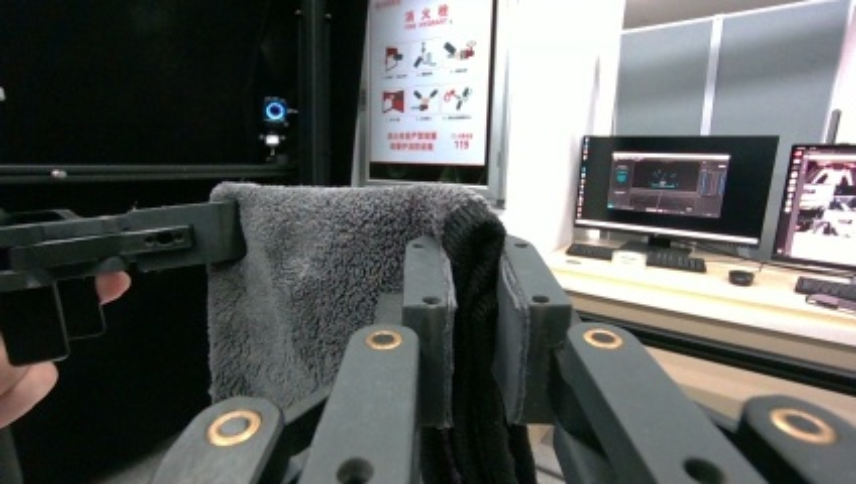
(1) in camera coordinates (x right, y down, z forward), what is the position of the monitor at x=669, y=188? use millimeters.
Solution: 855, -188, 1543
